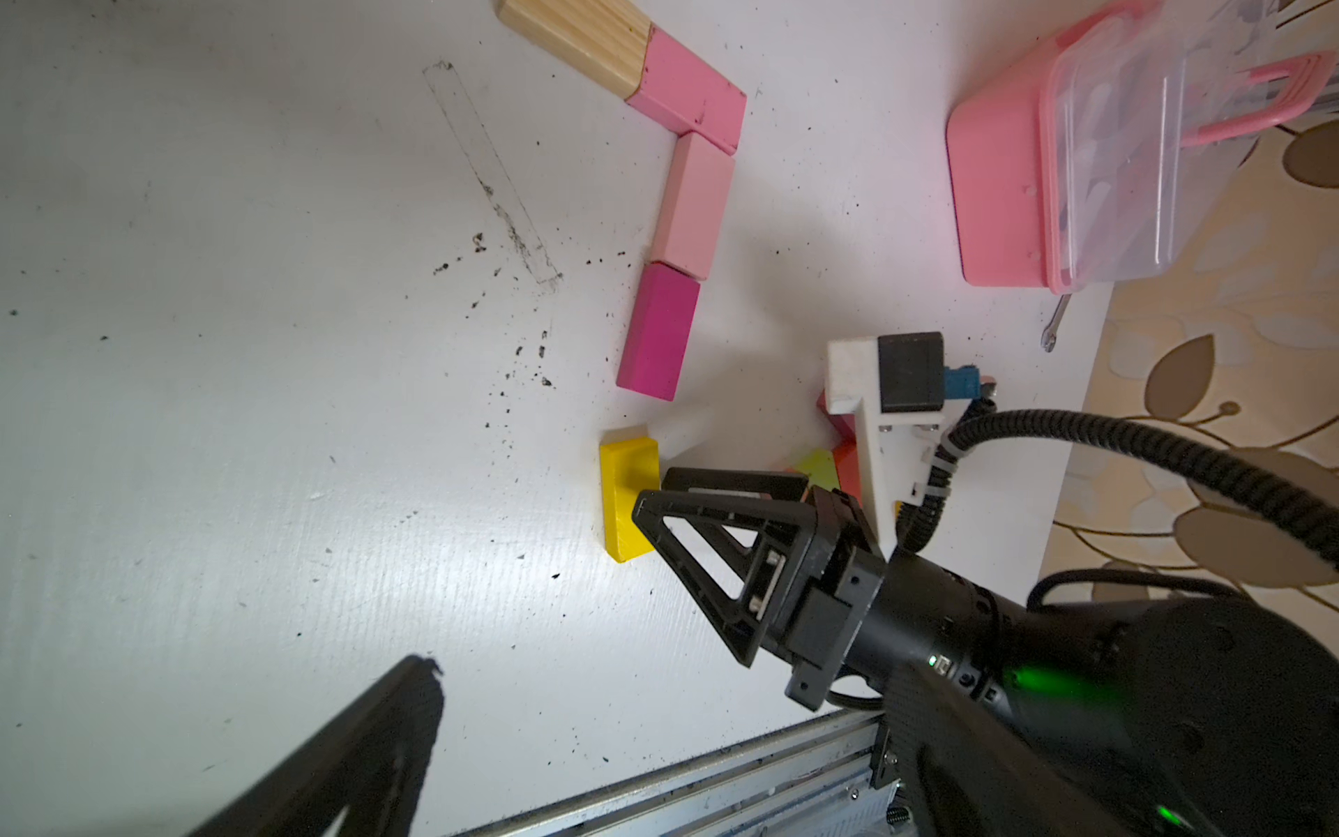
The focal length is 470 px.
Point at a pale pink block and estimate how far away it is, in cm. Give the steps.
Position in the image: (692, 208)
Edges: (663, 198), (724, 212)
Span in the image = √((724 − 663)² + (212 − 198)²) = 63 px
True span ≈ 3.3 cm
Depth = focal length × true span / span in the image = 470 × 3.3 / 63 = 24.6 cm
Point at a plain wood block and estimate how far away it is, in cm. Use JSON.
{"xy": [581, 40], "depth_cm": 19.2}
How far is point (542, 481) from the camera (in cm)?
22.8
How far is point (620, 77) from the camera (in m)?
0.204
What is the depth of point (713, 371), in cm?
27.5
